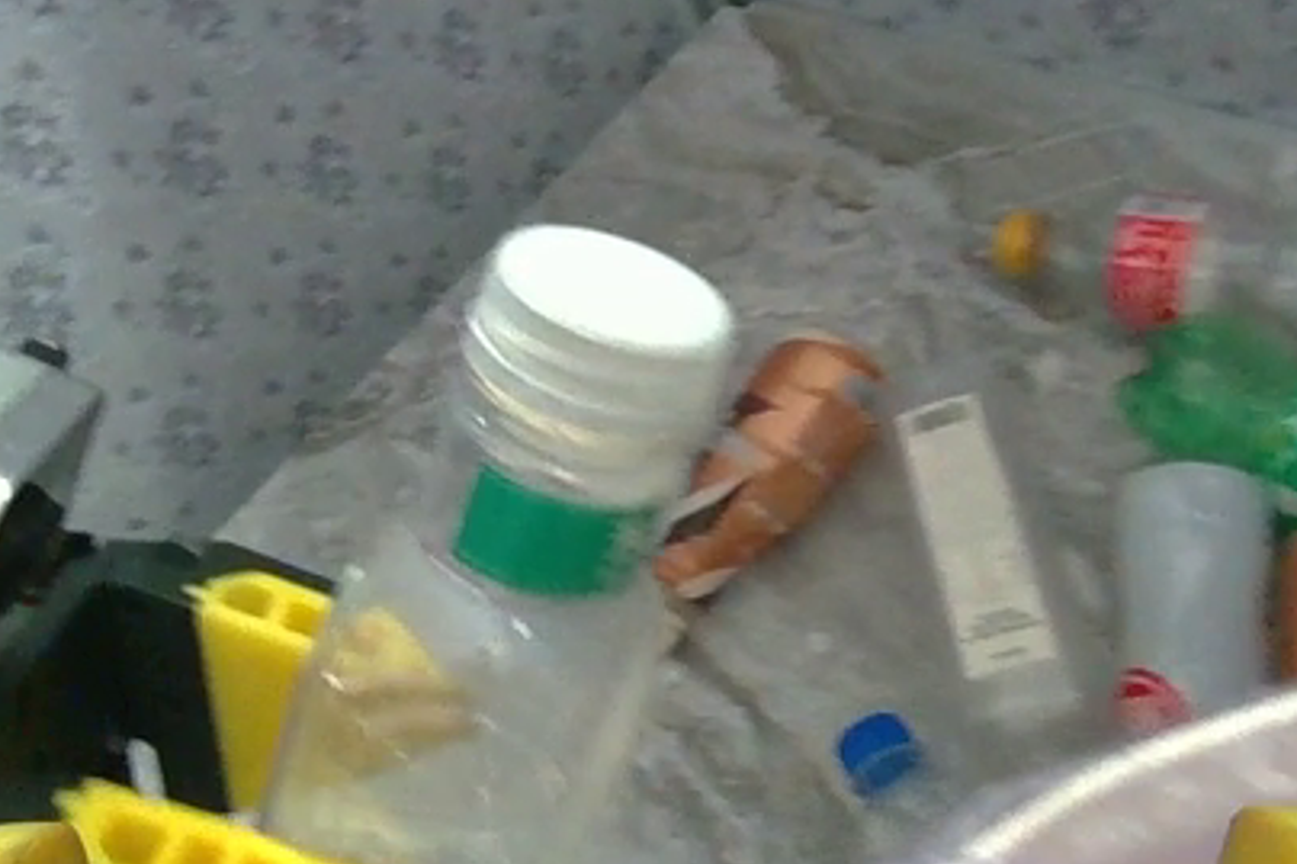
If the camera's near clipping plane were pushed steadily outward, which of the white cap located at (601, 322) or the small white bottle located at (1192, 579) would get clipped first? The white cap.
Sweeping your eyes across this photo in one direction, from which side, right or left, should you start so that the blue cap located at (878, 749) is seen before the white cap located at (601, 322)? Right.
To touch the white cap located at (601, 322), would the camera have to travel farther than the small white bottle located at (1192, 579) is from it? No.
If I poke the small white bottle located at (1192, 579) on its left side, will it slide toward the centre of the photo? No.
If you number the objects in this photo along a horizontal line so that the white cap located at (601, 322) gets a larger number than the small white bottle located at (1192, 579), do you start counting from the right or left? Right.
